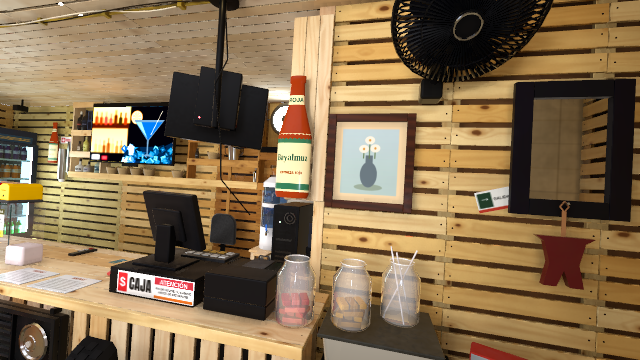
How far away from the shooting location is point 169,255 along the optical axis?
1339mm

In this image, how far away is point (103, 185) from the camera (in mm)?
3919

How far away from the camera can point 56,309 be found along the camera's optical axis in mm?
1430

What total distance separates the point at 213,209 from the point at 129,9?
238.7cm

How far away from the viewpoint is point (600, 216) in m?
1.137

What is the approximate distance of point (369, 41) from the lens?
1.457 metres

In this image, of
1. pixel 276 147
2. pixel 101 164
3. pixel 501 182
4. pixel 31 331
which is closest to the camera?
pixel 501 182

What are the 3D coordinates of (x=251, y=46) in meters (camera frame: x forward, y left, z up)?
(1.973, 0.512, 0.997)

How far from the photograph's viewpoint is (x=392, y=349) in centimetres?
97.6

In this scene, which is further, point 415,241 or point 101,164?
point 101,164

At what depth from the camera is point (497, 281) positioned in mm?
1246

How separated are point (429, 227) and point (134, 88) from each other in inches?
138.33

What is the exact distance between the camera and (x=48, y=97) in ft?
12.187

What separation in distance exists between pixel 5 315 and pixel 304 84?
2092 millimetres

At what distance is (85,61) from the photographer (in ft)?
7.923

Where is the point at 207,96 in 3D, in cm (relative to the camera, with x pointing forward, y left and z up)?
(142.9, 60.9, 45.2)

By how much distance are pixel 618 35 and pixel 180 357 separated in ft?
8.173

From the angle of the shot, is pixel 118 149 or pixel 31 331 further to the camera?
pixel 118 149

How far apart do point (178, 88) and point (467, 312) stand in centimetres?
188.2

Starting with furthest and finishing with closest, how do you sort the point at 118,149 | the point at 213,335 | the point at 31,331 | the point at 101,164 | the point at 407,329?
the point at 101,164, the point at 118,149, the point at 31,331, the point at 407,329, the point at 213,335

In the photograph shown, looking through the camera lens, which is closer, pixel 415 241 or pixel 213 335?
pixel 213 335

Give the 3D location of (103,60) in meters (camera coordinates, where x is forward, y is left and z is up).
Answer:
(2.371, 1.944, 1.073)

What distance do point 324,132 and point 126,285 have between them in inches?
48.48
